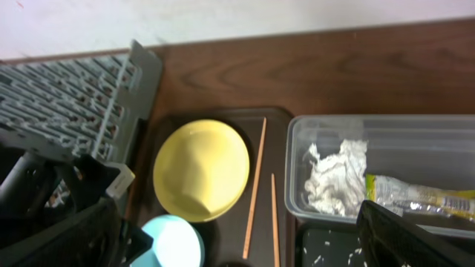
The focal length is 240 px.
Q: Give the distance from the end effector fingertips to the yellow plate @ (202, 160).
(A) 21.6 in
(B) 14.4 in
A: B
